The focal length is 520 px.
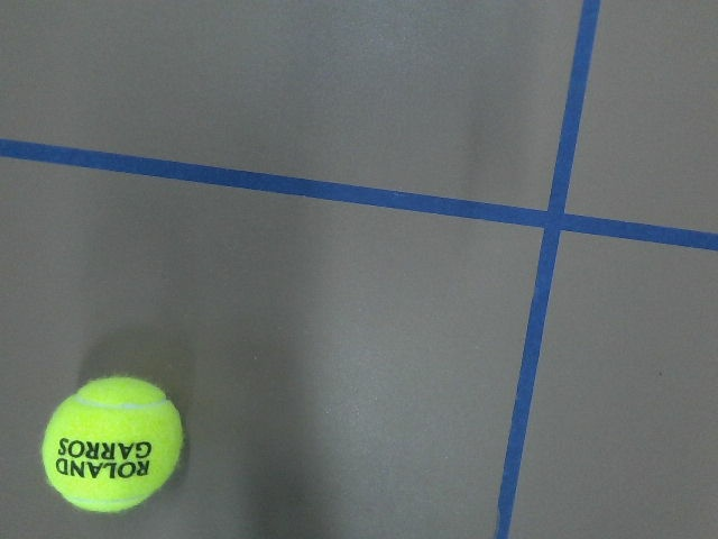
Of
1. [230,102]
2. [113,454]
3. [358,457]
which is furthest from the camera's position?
[358,457]

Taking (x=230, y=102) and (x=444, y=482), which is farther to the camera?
(x=444, y=482)

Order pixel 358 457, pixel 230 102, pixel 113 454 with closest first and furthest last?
pixel 113 454 → pixel 230 102 → pixel 358 457

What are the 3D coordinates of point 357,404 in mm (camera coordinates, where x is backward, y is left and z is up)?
(-318, 1, -84)

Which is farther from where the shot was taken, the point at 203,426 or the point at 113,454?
the point at 203,426

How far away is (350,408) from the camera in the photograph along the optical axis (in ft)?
1.042

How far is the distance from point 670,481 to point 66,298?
0.389 meters

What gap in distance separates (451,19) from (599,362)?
222mm

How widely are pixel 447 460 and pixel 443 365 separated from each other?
6.1 cm

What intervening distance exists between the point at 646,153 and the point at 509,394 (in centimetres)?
16.5

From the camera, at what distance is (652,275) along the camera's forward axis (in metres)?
0.312

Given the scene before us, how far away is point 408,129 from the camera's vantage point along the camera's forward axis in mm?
301

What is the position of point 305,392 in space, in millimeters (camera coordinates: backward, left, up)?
(-316, 33, -76)

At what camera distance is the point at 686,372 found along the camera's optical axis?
0.319 m

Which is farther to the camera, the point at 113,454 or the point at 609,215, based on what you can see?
the point at 609,215

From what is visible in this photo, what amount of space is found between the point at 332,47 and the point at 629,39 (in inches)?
6.76

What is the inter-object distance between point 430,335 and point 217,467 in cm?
15.5

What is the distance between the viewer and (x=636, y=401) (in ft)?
1.050

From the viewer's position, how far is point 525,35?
0.297 meters

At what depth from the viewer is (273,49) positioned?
0.970 feet

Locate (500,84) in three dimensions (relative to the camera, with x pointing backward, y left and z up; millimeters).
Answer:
(-300, -82, 106)

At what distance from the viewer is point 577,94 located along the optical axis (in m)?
0.301

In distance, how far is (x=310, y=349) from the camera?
0.314 m
